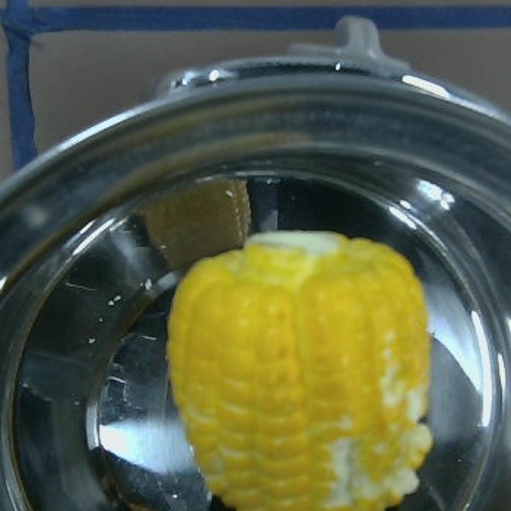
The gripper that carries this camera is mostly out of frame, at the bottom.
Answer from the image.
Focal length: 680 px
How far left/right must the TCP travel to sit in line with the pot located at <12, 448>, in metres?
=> left by 0.093 m
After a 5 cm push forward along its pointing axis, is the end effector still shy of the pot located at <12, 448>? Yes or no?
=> yes
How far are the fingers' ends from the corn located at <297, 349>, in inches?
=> around 2.3 in
